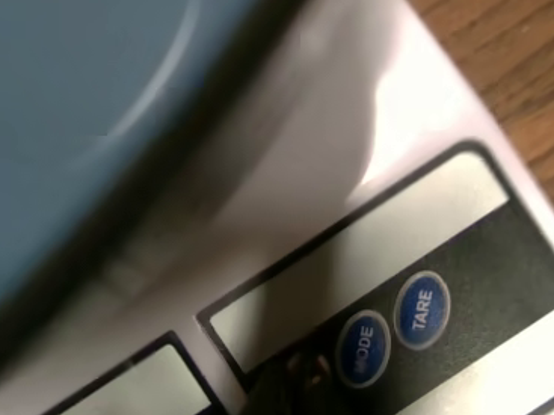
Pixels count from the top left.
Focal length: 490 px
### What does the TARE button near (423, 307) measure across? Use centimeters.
roughly 1.1 centimeters

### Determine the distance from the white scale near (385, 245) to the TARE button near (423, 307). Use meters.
roughly 0.015 meters

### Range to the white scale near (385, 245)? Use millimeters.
roughly 100 millimeters

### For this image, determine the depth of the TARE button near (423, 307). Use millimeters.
roughly 99 millimeters

